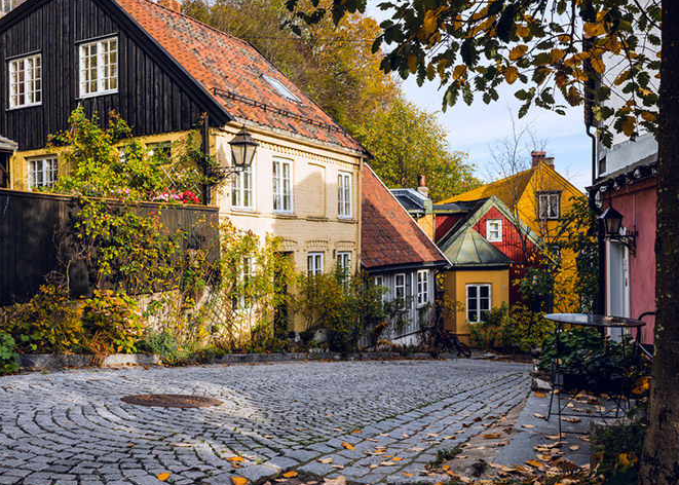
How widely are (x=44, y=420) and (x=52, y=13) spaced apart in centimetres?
1444

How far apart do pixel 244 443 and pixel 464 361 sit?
15.9 m

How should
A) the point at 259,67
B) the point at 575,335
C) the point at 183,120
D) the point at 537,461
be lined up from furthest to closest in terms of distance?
1. the point at 259,67
2. the point at 183,120
3. the point at 575,335
4. the point at 537,461

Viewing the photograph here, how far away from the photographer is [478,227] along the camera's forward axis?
33510mm

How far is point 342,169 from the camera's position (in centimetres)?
2143

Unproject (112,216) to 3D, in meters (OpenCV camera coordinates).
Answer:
(-4.13, -0.48, 12.09)

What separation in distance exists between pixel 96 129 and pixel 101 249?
523cm

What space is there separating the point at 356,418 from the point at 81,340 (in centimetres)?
552

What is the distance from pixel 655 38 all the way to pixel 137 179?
11828mm

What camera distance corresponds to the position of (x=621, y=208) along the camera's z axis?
41.9ft

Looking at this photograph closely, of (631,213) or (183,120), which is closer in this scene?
(631,213)

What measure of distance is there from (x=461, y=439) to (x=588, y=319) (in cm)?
166

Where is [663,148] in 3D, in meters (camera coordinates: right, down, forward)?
(1.65, -0.48, 3.46)

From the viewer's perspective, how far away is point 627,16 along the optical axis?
5.53 m

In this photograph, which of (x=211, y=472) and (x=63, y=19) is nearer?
(x=211, y=472)

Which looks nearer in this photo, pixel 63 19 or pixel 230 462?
pixel 230 462

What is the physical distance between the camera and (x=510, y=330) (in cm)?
2889

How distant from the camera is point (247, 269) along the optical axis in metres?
16.7

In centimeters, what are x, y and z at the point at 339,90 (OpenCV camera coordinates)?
(-1, -837, 3708)

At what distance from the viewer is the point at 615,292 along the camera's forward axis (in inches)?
547

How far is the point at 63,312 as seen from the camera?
35.5ft

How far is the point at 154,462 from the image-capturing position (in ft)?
16.7

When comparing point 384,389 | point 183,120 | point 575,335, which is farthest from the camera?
point 183,120
